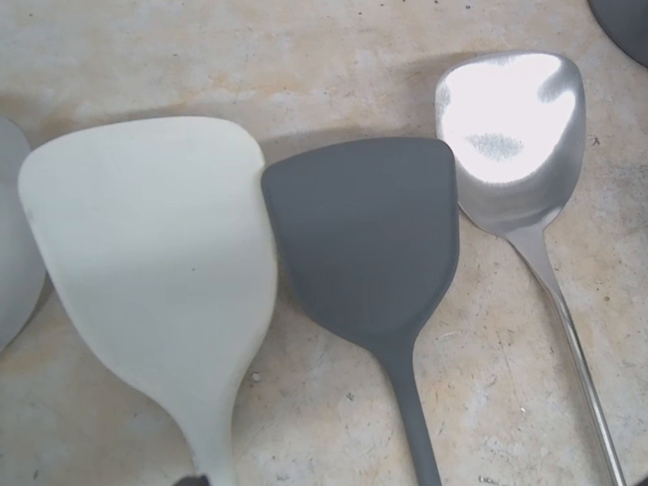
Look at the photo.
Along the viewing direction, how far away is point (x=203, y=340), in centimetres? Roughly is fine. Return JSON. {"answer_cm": 21}
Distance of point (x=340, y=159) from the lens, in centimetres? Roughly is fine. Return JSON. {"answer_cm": 21}
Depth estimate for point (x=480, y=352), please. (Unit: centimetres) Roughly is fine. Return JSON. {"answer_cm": 22}
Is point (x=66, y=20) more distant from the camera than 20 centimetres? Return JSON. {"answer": true}
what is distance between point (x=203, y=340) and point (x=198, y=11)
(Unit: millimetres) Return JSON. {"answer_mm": 183}
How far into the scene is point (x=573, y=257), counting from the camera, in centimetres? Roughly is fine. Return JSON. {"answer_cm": 24}
